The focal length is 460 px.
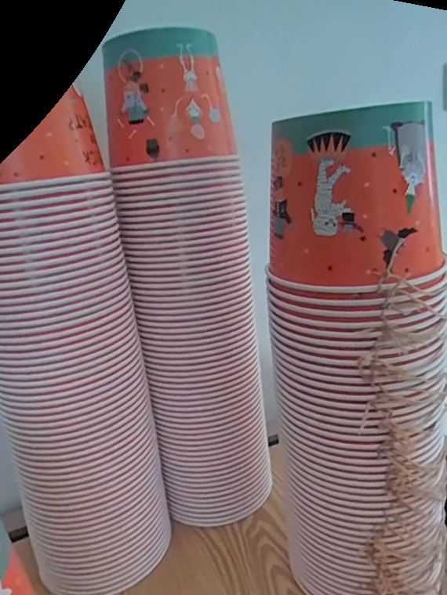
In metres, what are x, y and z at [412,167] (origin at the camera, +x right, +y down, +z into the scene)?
(0.141, -0.097, 0.345)

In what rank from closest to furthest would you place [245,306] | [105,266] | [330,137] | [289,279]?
[330,137]
[289,279]
[105,266]
[245,306]

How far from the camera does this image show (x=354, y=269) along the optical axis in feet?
1.18

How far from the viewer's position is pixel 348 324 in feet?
1.21

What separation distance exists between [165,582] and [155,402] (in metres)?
0.20

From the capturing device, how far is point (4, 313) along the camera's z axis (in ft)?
1.57

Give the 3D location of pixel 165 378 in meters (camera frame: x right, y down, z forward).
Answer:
(-0.071, 0.100, 0.568)

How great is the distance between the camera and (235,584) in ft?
1.69

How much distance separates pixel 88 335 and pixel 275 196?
25.4 centimetres

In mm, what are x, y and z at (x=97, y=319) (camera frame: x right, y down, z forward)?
(-136, 24, 500)

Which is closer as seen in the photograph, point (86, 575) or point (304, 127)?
point (304, 127)

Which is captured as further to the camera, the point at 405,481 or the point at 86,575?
the point at 86,575

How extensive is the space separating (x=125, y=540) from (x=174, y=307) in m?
0.28

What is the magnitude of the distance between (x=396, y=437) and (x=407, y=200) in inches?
7.67

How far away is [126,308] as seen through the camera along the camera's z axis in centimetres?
51.8

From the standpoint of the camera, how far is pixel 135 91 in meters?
0.49

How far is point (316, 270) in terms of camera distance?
37.1 centimetres

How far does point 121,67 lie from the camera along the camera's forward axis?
0.49 metres

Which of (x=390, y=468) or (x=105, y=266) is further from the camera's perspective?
(x=105, y=266)

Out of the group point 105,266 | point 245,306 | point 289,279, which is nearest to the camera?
point 289,279

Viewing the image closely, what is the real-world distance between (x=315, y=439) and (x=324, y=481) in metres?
0.05

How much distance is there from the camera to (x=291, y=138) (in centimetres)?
38.1

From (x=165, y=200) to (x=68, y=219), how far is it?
11.0 centimetres
